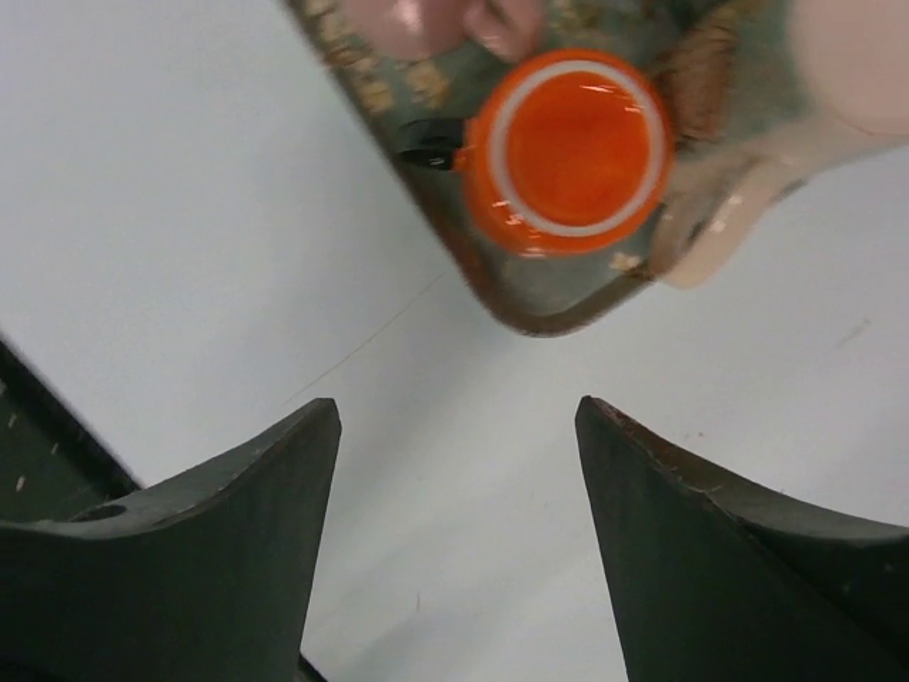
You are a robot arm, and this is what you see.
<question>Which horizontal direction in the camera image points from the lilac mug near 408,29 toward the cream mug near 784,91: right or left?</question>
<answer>right</answer>
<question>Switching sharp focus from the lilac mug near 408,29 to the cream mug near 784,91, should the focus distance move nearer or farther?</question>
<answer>nearer</answer>
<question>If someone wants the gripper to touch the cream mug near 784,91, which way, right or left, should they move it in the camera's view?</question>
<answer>right</answer>
